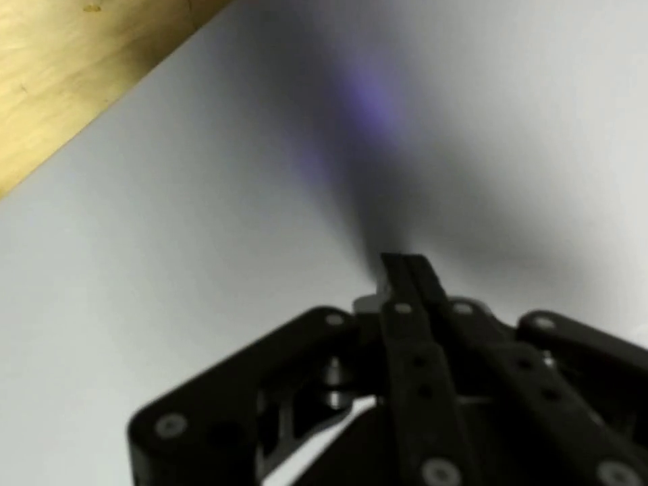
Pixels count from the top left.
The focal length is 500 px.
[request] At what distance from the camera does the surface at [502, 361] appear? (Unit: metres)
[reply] 0.10
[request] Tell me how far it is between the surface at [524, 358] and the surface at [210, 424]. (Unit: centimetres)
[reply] 6
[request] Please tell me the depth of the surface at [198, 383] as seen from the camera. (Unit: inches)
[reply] 4
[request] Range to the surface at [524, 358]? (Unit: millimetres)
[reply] 100
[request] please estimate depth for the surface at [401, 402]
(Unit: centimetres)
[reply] 9
